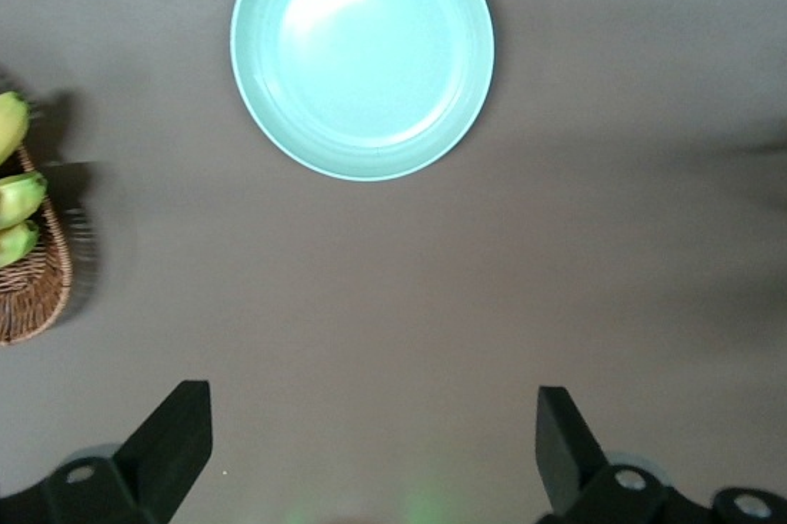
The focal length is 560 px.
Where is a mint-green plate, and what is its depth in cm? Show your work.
Position in the image: (363, 37)
Opposite edges: (232, 45), (493, 45)
Apparent size = 493 - 232 = 261 px
True size ≈ 19.7 cm
Distance from the camera = focal length × true size / apparent size = 560 × 19.7 / 261 = 42.3 cm
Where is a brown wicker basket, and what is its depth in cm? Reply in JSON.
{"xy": [13, 301], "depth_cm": 52.8}
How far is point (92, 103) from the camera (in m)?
0.465
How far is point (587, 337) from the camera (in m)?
0.527
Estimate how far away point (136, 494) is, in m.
0.110
